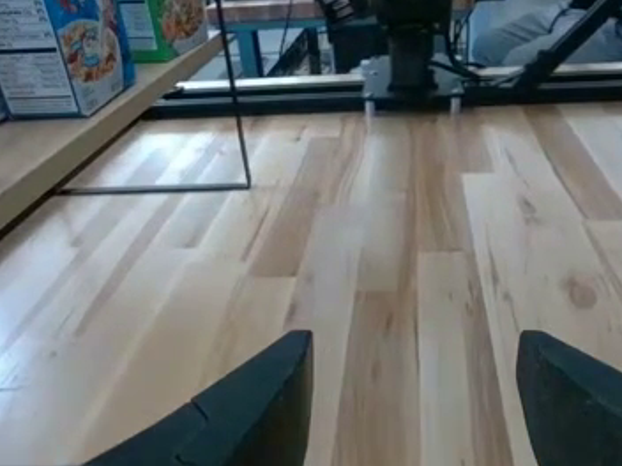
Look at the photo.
wrist image vertical delta from the gripper axis to the green cereal box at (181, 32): Up: 0.07 m
the green cereal box L-R distance from jaws: Left: 0.15 m
